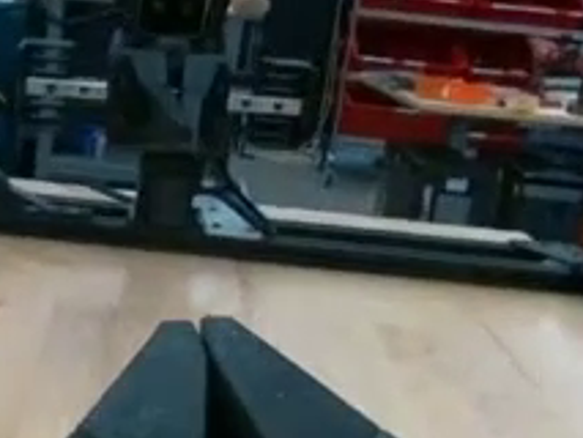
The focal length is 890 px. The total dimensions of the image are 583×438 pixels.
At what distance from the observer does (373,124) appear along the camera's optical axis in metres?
3.607

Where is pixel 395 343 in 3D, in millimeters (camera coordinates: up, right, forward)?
(-85, 67, 640)

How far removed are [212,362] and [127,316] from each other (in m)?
0.522

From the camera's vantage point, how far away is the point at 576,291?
2.648 ft

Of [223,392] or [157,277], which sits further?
[157,277]

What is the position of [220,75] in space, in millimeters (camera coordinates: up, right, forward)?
(88, -45, 545)

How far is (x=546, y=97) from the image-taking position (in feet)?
10.960

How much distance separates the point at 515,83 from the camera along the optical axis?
3532 millimetres

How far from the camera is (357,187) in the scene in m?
3.799

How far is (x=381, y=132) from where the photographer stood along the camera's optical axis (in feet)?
11.597

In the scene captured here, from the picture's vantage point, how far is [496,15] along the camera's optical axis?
391.0 centimetres

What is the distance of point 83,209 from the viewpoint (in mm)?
749

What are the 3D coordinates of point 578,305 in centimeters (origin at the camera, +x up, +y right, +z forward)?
(-6.9, 22.6, 78.4)

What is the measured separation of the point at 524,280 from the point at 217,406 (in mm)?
741

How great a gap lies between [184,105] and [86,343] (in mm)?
161

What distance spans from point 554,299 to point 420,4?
331.0cm

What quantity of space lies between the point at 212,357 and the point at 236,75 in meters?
0.500

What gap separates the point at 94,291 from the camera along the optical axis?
628 mm

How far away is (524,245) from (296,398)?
800 mm
